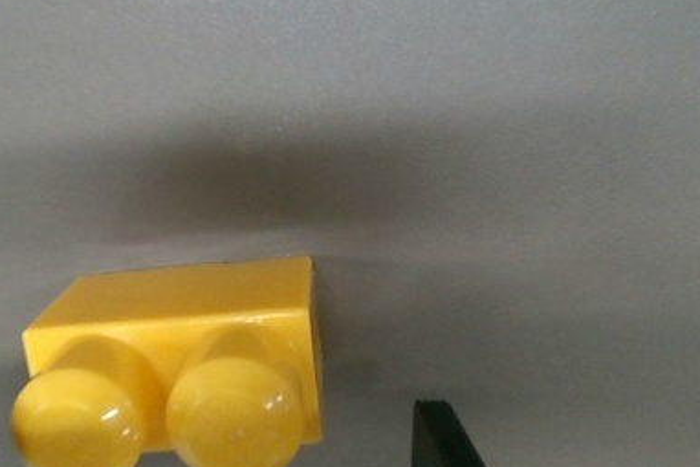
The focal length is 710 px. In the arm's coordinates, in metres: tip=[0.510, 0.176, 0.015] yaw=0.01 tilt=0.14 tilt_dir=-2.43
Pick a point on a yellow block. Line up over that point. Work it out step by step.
Yellow block: pixel (182, 369)
Going straight down, the gripper lands at: (220, 370)
Error right in the image ≈ 0.000 m
Error up in the image ≈ 0.024 m
Image right, in the arm's axes = (cos(yaw), sin(yaw)) = (cos(0.01), sin(0.01)) = (1.000, 0.010)
Image up, in the arm's axes = (-sin(yaw), cos(yaw)) = (-0.010, 1.000)
Move = error right × image right + error up × image up = 0.000 × (1.000, 0.010) + 0.024 × (-0.010, 1.000) = (0.000, 0.024) m
New position = tip + move = (0.510, 0.176) + (0.000, 0.024) = (0.510, 0.200) m
Length of the move = √(0.000² + 0.024²) = 0.024 m
Lined up before moving (within 0.02 m)? 0.024 ≥ 0.02, so no
